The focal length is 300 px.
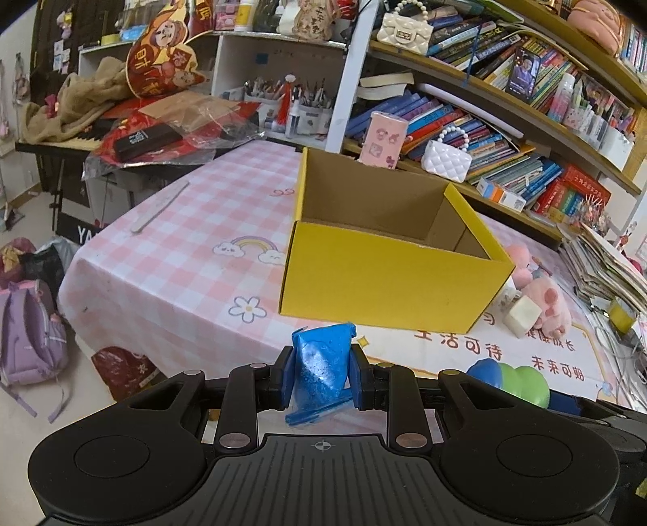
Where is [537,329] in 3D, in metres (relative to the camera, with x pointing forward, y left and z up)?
(0.405, -0.351, -0.083)

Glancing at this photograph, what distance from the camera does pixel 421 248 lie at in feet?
0.870

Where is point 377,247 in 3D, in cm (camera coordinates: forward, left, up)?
(26.3, -4.7, 2.8)

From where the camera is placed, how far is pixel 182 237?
38.1 cm

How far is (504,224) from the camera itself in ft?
2.455

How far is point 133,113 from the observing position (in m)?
0.642

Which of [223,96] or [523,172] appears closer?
[523,172]

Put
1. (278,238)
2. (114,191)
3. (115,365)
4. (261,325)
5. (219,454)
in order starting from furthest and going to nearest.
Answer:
1. (114,191)
2. (115,365)
3. (278,238)
4. (261,325)
5. (219,454)

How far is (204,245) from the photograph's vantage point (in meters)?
0.378

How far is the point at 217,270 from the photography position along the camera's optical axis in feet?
1.151

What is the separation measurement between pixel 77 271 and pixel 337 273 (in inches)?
14.11

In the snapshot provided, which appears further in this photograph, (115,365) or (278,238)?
(115,365)

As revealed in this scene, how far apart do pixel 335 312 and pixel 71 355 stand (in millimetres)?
1183

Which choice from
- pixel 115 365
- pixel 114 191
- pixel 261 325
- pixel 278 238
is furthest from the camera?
pixel 114 191

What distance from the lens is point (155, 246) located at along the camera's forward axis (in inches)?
14.04

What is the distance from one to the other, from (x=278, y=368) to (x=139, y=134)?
67.7 cm

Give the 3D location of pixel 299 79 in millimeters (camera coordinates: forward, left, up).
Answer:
(857, 87, 673)

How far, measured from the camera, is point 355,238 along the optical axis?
25.8cm

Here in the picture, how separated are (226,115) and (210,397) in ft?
2.455

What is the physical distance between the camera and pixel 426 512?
1.53 inches

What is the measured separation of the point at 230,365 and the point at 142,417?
0.271 metres

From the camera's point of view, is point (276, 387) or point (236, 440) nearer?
point (236, 440)
